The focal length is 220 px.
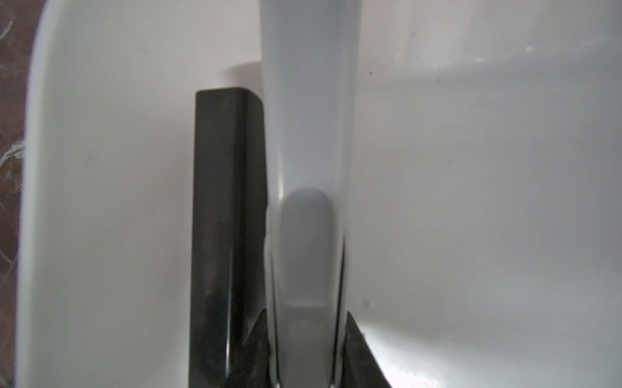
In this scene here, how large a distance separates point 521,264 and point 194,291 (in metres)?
0.135

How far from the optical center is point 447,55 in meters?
0.091

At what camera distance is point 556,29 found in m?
0.080

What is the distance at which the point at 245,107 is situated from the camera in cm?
8.9

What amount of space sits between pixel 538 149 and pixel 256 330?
126 mm

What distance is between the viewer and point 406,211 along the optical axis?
0.100m

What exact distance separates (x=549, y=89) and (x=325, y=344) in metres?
0.121

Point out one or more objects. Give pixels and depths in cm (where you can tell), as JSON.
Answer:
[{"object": "grey pruning pliers", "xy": [309, 117]}, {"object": "black pruning pliers", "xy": [225, 201], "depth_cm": 8.9}]

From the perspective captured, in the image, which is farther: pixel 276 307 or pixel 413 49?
pixel 413 49

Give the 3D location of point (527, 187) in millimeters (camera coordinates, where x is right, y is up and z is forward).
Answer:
(89, 3, 87)

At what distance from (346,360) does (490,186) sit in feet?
0.280

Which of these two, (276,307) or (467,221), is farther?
(467,221)

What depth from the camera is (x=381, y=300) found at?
104mm

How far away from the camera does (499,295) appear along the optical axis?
90mm

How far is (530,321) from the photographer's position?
0.087m

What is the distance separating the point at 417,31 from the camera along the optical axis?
9.0cm

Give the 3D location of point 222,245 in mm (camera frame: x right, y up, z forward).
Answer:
(-33, -19, 90)
